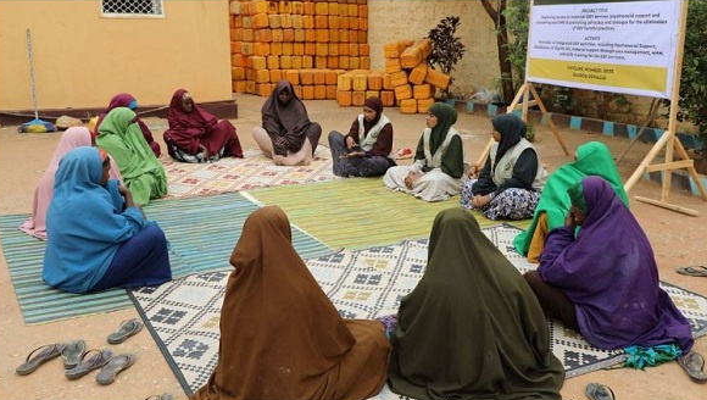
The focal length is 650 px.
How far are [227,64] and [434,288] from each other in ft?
29.6

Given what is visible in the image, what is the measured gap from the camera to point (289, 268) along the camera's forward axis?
7.69ft

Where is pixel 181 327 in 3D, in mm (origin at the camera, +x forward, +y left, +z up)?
(3289, 879, -649)

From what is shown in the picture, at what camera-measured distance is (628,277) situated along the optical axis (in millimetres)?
2897

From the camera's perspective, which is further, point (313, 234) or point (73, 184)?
point (313, 234)

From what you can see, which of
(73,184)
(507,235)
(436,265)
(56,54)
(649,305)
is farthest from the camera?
(56,54)

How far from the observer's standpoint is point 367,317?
3421mm

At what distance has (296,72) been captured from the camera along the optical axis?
1408 centimetres

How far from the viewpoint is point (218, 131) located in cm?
752

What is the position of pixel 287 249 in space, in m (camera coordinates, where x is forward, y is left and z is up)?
(2.34, 0.24, -0.18)

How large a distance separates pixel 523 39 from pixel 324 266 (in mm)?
5738

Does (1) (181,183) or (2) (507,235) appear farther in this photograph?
(1) (181,183)

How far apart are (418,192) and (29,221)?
3192mm

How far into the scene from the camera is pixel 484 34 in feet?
38.4

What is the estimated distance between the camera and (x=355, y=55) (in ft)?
49.3

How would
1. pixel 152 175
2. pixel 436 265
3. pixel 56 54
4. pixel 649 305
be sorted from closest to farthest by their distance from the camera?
1. pixel 436 265
2. pixel 649 305
3. pixel 152 175
4. pixel 56 54

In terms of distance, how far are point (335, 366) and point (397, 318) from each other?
1.21ft

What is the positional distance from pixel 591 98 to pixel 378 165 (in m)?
4.74

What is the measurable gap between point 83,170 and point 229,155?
4216 millimetres

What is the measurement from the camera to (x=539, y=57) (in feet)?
21.9

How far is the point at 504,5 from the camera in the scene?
10.6 metres

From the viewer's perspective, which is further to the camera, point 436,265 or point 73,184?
point 73,184

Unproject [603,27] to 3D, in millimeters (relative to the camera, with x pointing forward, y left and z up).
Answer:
(5779, -2239, 1542)
